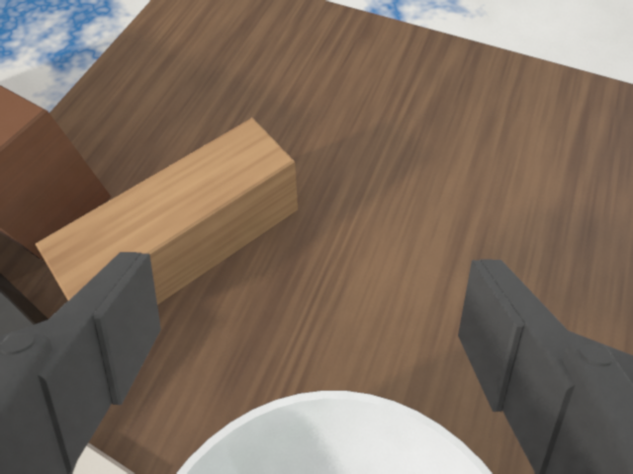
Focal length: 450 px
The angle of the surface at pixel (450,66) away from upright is 90 deg.
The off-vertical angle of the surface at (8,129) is 90 deg.
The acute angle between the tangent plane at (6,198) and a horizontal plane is 90 deg.
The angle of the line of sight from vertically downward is 27 deg.
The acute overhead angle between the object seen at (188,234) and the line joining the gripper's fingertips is 40 deg.
